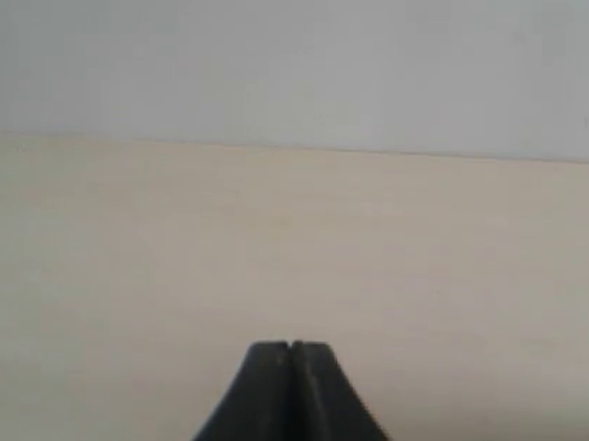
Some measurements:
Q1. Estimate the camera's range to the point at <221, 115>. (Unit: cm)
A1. Looks like 70.2 centimetres.

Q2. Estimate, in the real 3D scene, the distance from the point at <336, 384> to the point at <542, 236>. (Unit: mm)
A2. approx 511 millimetres

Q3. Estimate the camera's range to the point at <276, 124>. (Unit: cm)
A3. 70.2 centimetres or so.

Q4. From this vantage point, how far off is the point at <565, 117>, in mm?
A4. 673 millimetres, roughly.

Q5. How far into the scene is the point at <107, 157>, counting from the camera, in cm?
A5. The point at <107, 157> sits about 68.4 centimetres away.

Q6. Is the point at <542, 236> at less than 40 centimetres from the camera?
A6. no

